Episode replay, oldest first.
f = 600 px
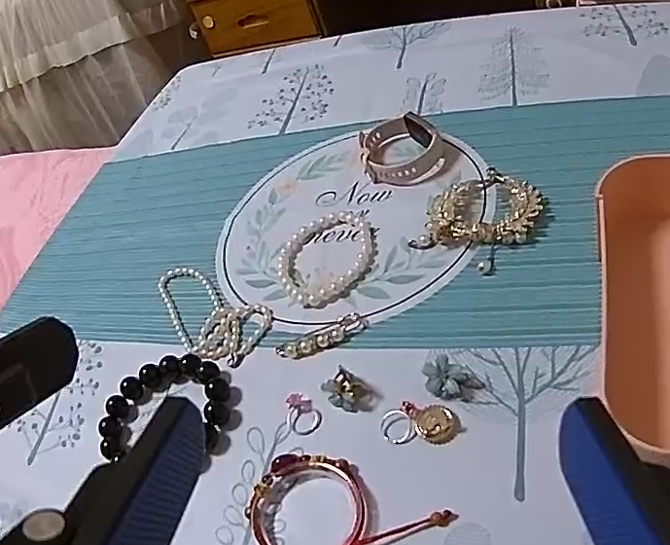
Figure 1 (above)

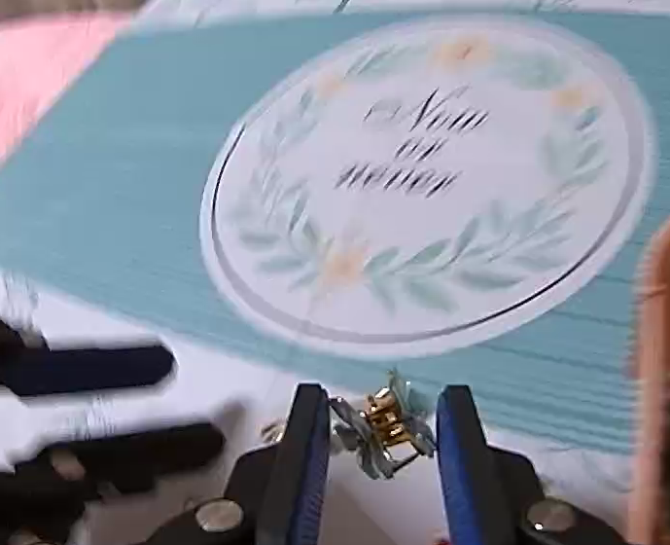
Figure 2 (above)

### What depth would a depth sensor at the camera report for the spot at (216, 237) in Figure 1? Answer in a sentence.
The camera is separated from the spot at (216, 237) in Figure 1 by 44.8cm.

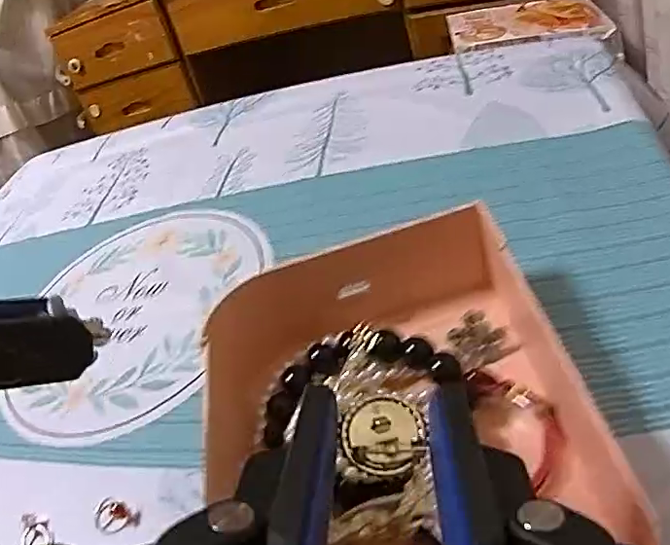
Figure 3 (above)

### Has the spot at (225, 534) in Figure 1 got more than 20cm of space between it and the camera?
yes

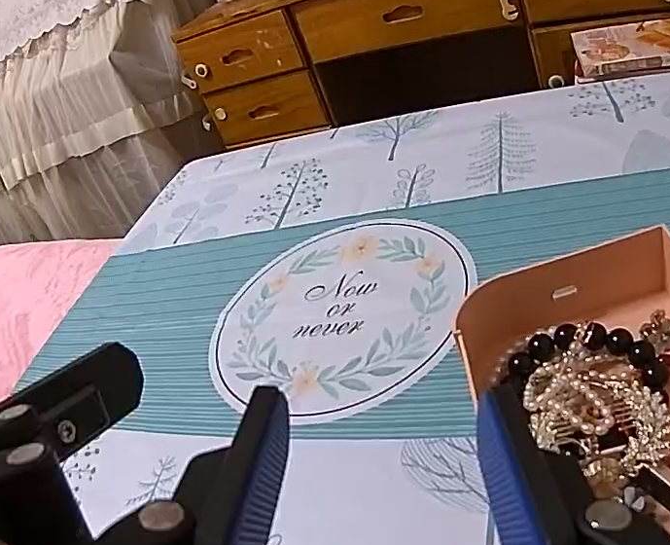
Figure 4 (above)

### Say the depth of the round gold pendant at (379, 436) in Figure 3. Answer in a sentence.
The camera is separated from the round gold pendant at (379, 436) in Figure 3 by 12.6cm.

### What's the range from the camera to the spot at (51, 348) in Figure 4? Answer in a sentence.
Looking through the camera, the spot at (51, 348) in Figure 4 is about 54.2cm away.

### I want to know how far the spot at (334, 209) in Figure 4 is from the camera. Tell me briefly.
The spot at (334, 209) in Figure 4 sits 53.5cm from the camera.

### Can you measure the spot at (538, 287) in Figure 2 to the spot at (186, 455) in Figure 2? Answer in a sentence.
Measured in 3D, the distance from the spot at (538, 287) in Figure 2 to the spot at (186, 455) in Figure 2 is 12.4cm.

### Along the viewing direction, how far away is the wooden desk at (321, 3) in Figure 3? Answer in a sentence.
The distance between the lens and the wooden desk at (321, 3) in Figure 3 is 106.2cm.

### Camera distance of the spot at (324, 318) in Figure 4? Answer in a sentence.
Measured from the camera, the spot at (324, 318) in Figure 4 is 42.1cm away.

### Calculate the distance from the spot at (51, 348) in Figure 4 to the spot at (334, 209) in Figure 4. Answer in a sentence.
The real-world distance between the spot at (51, 348) in Figure 4 and the spot at (334, 209) in Figure 4 is approximately 31.3cm.

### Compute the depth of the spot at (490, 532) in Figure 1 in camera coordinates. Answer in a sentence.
The depth at the spot at (490, 532) in Figure 1 is 23.7cm.

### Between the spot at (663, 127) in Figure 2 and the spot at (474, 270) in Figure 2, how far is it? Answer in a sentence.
The spot at (474, 270) in Figure 2 and the spot at (663, 127) in Figure 2 are 10.4cm apart.

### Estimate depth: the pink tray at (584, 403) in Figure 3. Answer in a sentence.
Measured from the camera, the pink tray at (584, 403) in Figure 3 is 16.6cm away.

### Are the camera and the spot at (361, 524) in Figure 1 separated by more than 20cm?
yes

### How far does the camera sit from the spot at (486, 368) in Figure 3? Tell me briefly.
The depth of the spot at (486, 368) in Figure 3 is 24.1cm.

